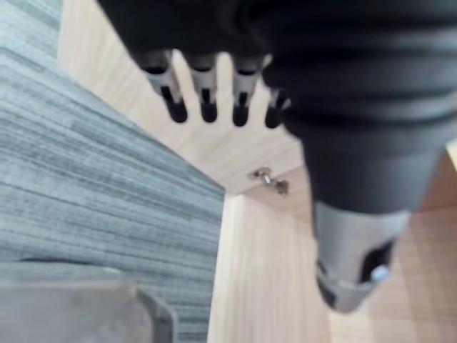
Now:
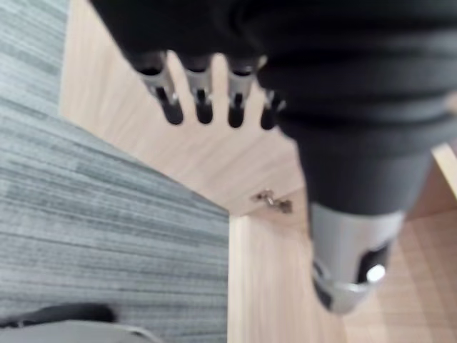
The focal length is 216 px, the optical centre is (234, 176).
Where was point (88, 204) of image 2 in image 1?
[80, 163]
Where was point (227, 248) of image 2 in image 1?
[219, 226]
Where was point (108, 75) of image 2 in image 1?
hidden
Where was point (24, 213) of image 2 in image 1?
[13, 162]
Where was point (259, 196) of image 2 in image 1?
[256, 174]
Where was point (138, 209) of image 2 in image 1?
[131, 175]
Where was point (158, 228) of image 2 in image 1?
[150, 196]
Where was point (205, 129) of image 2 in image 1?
hidden
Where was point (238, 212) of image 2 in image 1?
[234, 191]
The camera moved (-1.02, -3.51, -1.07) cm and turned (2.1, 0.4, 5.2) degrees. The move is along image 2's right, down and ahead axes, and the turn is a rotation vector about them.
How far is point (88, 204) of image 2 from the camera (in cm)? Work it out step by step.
Same point in image 1: (80, 163)
Lens distortion: small
Without the rotation = (80, 163) rotated by (-2.1, -0.4, -5.2) degrees = (78, 185)
Shift in y = 185 - 204 = -19 px
Pixels from centre = 185 - 176 = 9 px
Depth = (focal length × move down - pixels from centre × move ahead) / shift = (216 × (-3.51) - 9 × (-1.07)) / (-19) = (-758.16 - (-9.63)) / (-19) = -748.53 / (-19) = 39.4 cm
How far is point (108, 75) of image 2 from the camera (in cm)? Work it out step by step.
Same point in image 1: hidden, so can't triangulate
Depth by eye ≈ 29.5 cm
